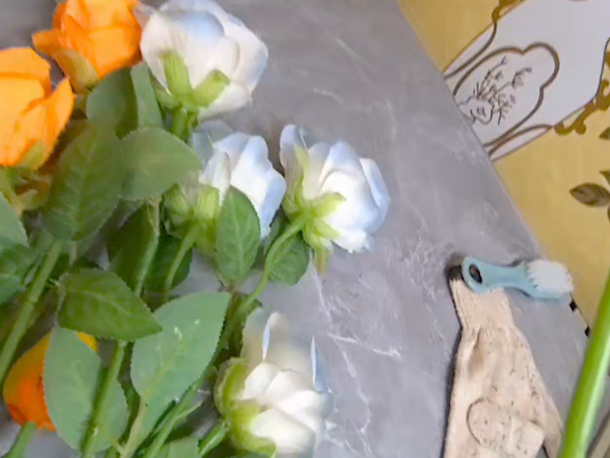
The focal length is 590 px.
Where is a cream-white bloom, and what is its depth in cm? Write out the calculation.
Position in the image: (203, 55)
Opposite edges: (167, 94), (236, 19)
Span in the image = √((236 − 167)² + (94 − 19)²) = 102 px
Physical span ≈ 5.6 cm
Depth = focal length × physical span / span in the image = 590 × 5.6 / 102 = 32.4 cm
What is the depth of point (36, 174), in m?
0.300
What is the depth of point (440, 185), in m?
0.545
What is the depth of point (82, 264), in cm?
31.0
